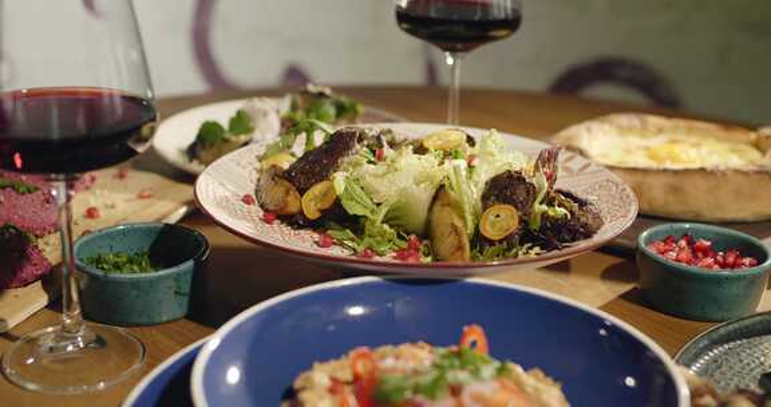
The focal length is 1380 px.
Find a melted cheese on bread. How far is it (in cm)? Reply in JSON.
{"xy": [671, 151], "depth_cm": 109.2}
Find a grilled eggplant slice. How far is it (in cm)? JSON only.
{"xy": [447, 229], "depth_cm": 82.7}
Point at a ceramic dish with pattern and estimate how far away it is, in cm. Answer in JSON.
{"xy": [304, 244], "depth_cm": 83.0}
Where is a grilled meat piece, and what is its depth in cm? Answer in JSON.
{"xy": [324, 158], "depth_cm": 88.2}
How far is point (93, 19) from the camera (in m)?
0.735
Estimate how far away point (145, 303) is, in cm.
79.3
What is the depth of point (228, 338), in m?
0.687
